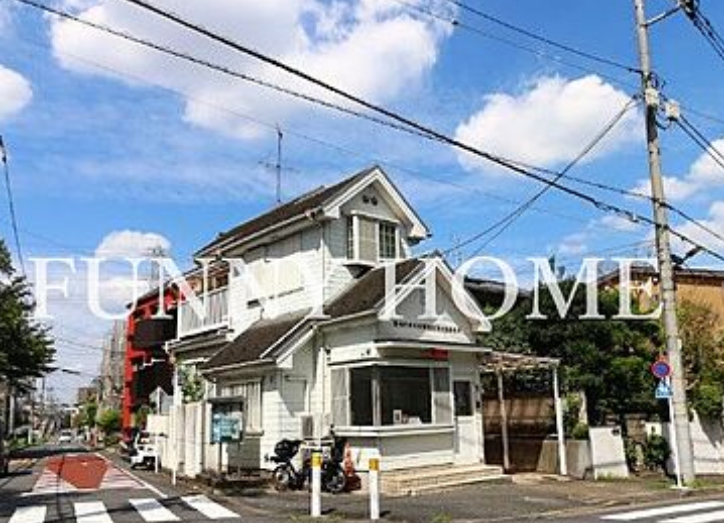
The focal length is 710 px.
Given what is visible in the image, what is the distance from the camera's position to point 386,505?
13.8 metres

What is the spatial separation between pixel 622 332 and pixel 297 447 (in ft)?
36.9

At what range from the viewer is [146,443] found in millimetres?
30993

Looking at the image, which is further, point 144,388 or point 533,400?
point 144,388

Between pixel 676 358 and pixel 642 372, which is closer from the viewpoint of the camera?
pixel 676 358

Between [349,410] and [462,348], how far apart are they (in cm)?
353

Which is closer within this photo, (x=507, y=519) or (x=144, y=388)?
(x=507, y=519)

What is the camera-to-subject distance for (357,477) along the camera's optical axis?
16730mm

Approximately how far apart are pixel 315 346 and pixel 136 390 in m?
30.4

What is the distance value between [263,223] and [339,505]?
13.1m

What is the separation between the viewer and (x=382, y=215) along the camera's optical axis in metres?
22.3

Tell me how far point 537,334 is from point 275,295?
8.47 meters

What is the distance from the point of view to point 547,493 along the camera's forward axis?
51.6 feet

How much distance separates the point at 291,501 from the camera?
1476cm

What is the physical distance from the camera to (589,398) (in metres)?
22.4

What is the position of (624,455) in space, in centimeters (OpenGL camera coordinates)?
(770, -571, -2083)

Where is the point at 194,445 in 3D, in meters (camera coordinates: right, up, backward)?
(-5.40, -5.94, -22.57)

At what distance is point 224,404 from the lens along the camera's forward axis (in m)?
18.6

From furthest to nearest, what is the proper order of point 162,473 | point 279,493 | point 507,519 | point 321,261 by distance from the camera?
point 162,473, point 321,261, point 279,493, point 507,519

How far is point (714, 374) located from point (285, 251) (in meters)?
17.4

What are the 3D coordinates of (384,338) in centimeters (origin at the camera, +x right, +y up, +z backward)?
(54, -189, -1735)

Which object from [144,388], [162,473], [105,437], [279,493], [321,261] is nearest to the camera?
[279,493]

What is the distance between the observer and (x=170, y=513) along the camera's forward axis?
13.0 metres
